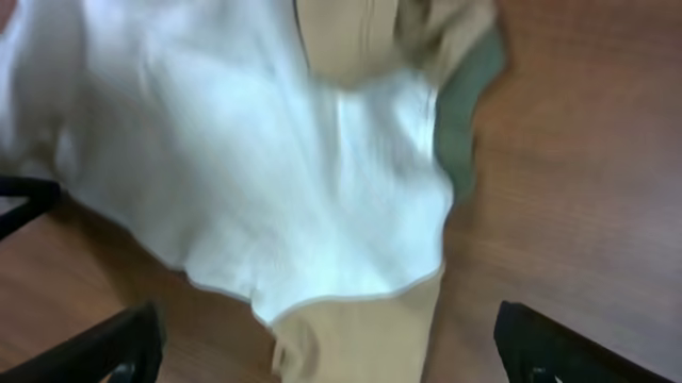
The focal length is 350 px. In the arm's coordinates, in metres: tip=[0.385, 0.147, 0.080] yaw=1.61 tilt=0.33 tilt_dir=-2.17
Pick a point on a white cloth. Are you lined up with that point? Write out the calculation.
White cloth: at (263, 173)
Where the gripper would land: (385, 218)
Offset right in the image ≈ -0.069 m
Offset up in the image ≈ 0.020 m
Image right, in the arm's axes = (cos(yaw), sin(yaw)) = (cos(1.61), sin(1.61)) = (-0.039, 0.999)
Image up, in the arm's axes = (-sin(yaw), cos(yaw)) = (-0.999, -0.039)
Move = offset right × image right + offset up × image up = -0.069 × (-0.039, 0.999) + 0.020 × (-0.999, -0.039) = (-0.017, -0.070) m
New position = tip + move = (0.385, 0.147) + (-0.017, -0.070) = (0.368, 0.077) m
Distance to move = √((-0.017)² + (-0.070)²) = 0.072 m
Lined up (within 0.02 m)? 0.072 ≥ 0.02, so no
